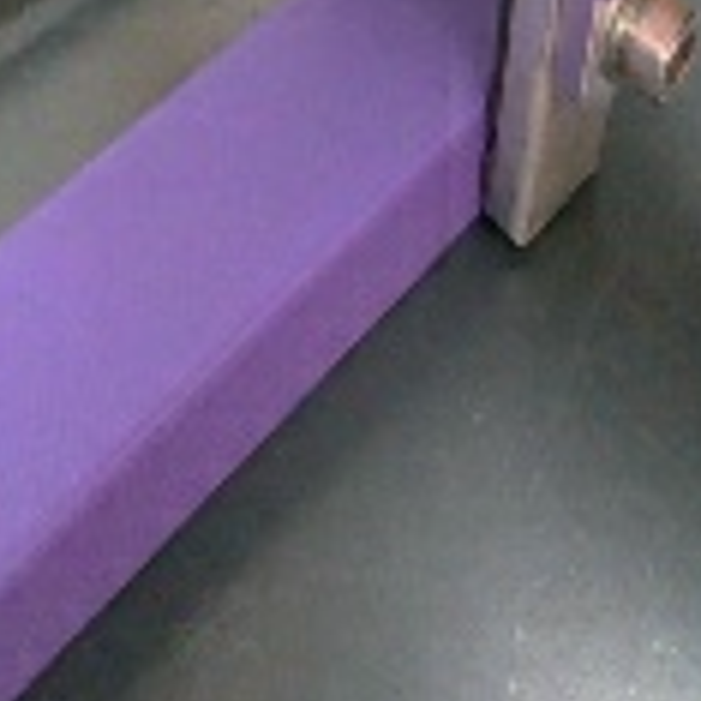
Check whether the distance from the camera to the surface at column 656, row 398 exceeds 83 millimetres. yes
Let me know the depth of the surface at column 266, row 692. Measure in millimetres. I'd estimate 116 millimetres.
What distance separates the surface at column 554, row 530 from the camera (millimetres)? About 122 millimetres.
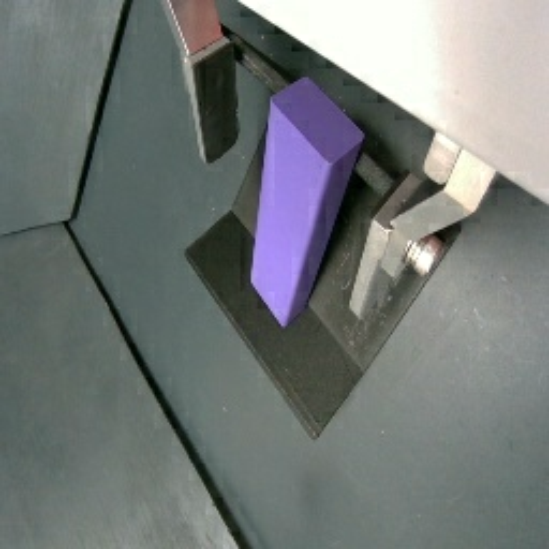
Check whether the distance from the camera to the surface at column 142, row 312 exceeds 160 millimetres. yes
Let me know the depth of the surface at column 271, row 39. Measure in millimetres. I'd estimate 214 millimetres.
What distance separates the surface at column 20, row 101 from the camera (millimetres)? About 304 millimetres.
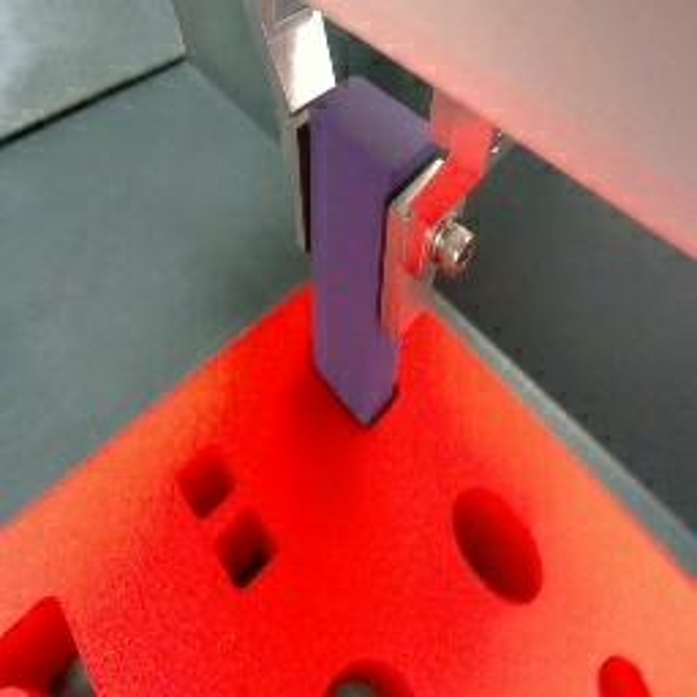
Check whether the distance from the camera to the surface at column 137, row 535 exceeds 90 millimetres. yes
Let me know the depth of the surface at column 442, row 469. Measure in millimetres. I'd estimate 173 millimetres.
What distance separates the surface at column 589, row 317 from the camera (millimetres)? About 227 millimetres.
